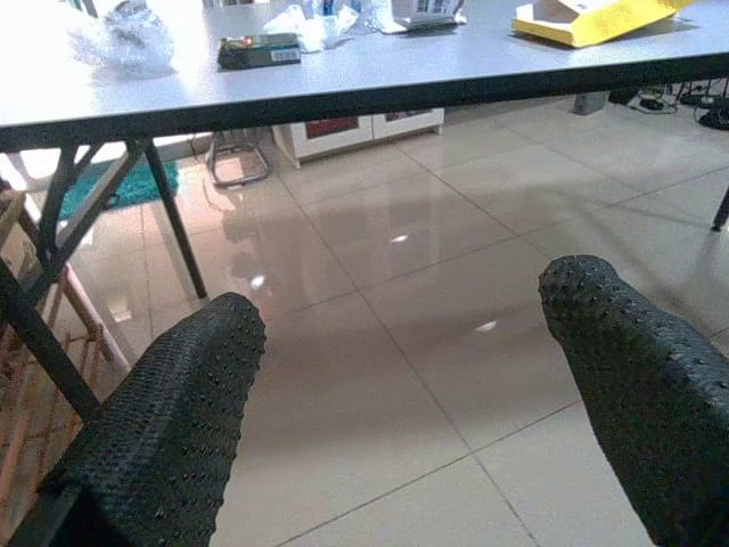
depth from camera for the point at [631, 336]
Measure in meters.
approximately 0.072 m
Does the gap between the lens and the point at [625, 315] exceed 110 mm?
no
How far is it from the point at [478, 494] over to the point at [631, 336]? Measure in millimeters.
approximately 842 mm
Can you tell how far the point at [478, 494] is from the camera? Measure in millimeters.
approximately 809 mm
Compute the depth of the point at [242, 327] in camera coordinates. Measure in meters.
approximately 0.090 m
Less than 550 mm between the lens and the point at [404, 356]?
no
